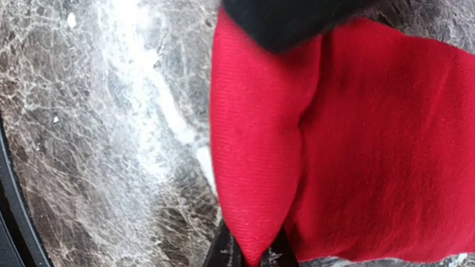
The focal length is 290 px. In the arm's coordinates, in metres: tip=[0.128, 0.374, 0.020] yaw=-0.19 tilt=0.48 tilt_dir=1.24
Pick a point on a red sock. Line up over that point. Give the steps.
Red sock: at (375, 139)
Where the gripper would land: (249, 217)
Error right in the picture ~ 0.039 m
Error up in the picture ~ 0.027 m
Picture right, in the arm's axes = (cos(yaw), sin(yaw)) = (cos(-0.19), sin(-0.19)) = (0.982, -0.189)
Picture up, in the arm's axes = (-sin(yaw), cos(yaw)) = (0.189, 0.982)
Move = error right * picture right + error up * picture up = 0.039 * (0.982, -0.189) + 0.027 * (0.189, 0.982) = (0.043, 0.019) m
Goal = tip + move = (0.128, 0.374) + (0.043, 0.019) = (0.171, 0.393) m
Length of the move = sqrt(0.043**2 + 0.019**2) = 0.047 m
Lined up before the move (within 0.02 m)? 0.047 >= 0.02, so no
